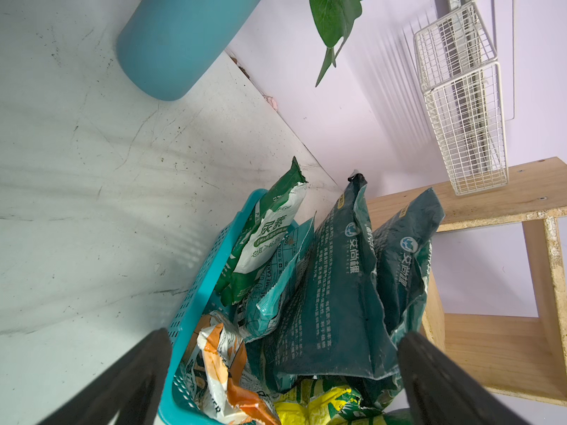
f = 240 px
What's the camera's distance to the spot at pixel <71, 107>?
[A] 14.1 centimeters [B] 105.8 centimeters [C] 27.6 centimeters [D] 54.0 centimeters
C

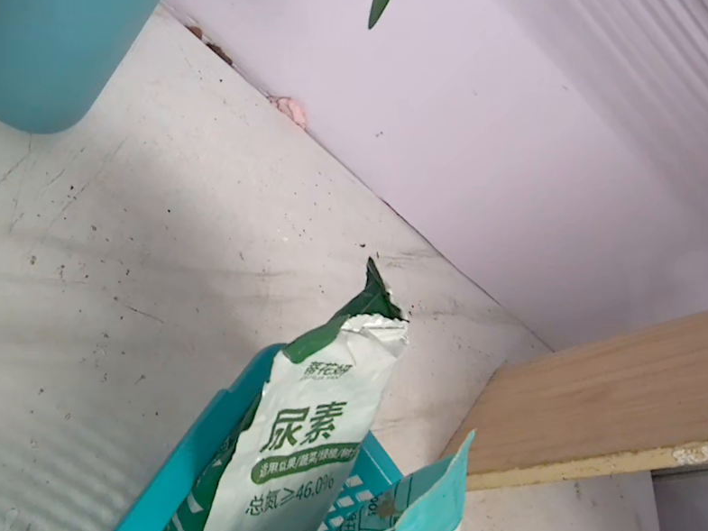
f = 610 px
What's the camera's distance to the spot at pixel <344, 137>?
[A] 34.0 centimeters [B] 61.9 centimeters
B

